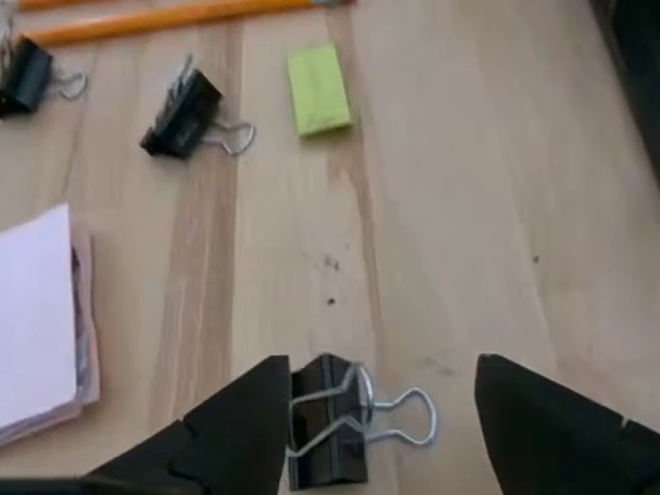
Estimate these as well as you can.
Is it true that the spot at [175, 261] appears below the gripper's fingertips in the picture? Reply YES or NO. NO.
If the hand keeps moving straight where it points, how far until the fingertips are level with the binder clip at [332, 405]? Around 2.7 centimeters to go.
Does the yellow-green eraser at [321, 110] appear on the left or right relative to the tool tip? Easy: left.
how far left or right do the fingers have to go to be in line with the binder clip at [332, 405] 1.0 centimeters left, approximately.
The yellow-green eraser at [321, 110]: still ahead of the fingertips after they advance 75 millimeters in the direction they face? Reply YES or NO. YES
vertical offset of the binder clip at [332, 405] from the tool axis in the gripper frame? Move 2.6 centimeters down.
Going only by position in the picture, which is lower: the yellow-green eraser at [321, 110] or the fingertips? In the picture, the fingertips appear lower than the yellow-green eraser at [321, 110].
